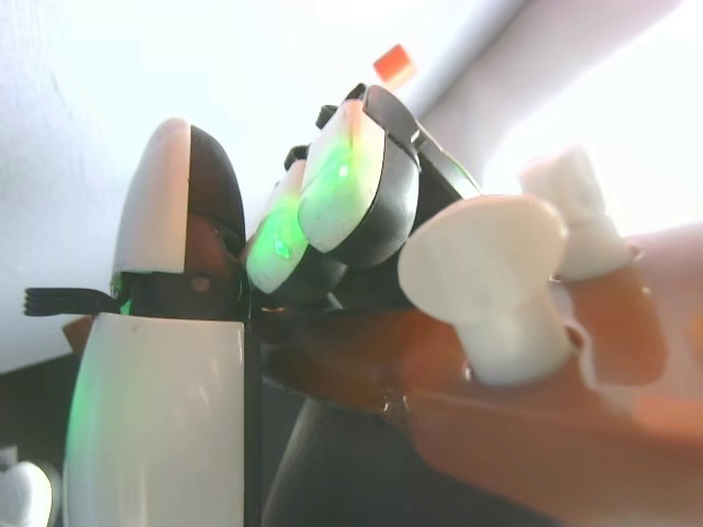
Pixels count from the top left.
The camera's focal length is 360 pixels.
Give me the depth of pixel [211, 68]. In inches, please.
About 9.2 inches from the camera.
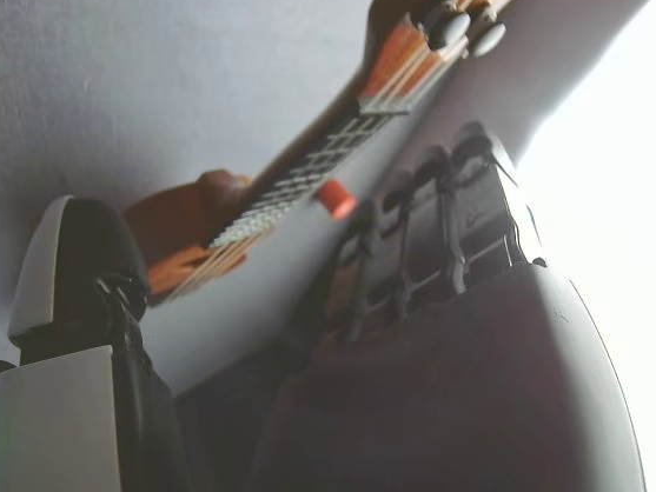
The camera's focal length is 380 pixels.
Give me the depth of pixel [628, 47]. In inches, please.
About 10.8 inches from the camera.
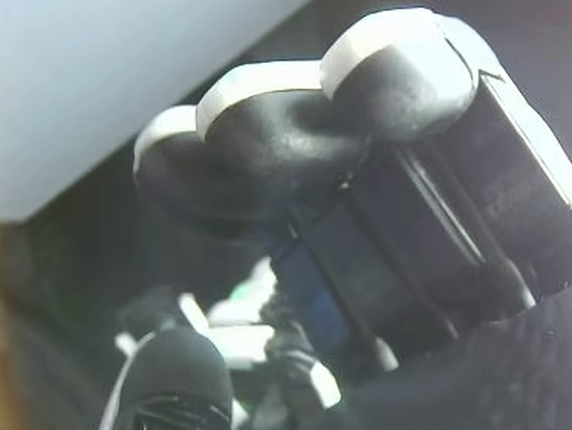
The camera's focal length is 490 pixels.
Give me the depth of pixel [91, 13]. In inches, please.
About 16.6 inches from the camera.
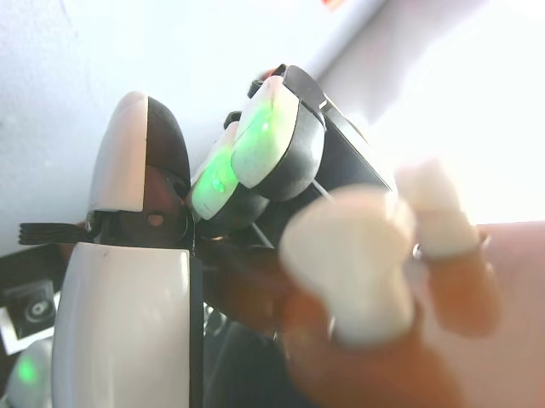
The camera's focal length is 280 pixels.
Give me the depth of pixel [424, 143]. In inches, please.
About 14.9 inches from the camera.
